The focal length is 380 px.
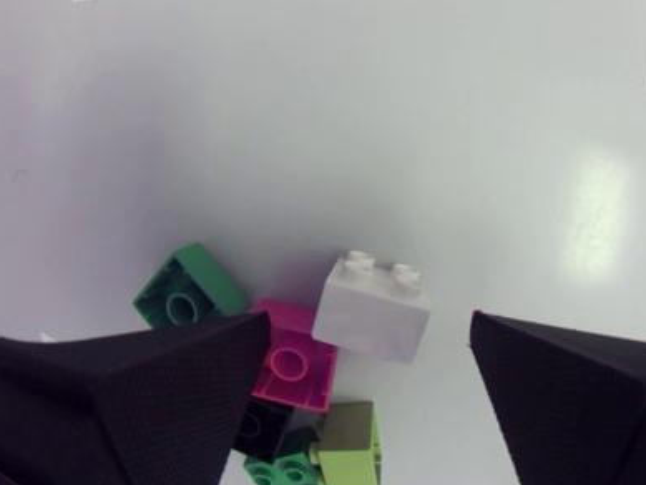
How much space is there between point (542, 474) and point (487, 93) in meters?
0.120

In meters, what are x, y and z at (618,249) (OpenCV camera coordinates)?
(0.117, 0.005, 0.117)

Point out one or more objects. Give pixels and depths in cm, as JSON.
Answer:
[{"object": "dark green brick", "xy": [191, 289], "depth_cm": 12.8}, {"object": "white brick", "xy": [376, 304], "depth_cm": 10.5}]

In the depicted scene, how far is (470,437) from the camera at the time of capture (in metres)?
0.142

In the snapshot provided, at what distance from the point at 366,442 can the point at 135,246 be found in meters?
0.122

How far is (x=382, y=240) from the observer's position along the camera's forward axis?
0.133 meters

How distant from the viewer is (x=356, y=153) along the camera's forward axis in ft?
0.422

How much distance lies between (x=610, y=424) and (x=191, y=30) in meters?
0.178

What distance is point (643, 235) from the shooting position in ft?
0.374

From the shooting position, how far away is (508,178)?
12.1 centimetres

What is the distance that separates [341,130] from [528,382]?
99 mm

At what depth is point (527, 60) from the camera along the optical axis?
111 millimetres

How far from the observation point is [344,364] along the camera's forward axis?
0.144m

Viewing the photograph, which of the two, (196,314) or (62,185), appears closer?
(196,314)

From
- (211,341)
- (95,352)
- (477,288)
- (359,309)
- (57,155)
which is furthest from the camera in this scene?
(57,155)

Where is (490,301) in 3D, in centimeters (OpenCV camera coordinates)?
(6.2, 2.3, 13.0)

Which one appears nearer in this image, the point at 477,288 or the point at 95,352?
the point at 95,352

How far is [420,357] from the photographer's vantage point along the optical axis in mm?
139
